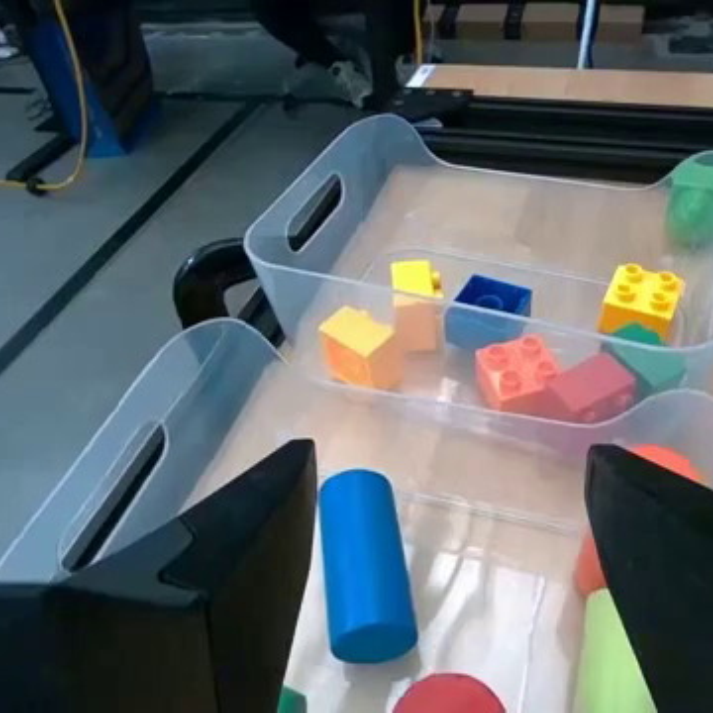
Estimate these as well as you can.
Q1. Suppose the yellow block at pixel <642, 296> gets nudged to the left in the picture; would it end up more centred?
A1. yes

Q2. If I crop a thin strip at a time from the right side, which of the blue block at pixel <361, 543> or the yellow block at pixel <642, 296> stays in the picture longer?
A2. the blue block

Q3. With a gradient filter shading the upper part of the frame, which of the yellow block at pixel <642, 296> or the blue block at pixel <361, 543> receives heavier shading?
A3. the yellow block

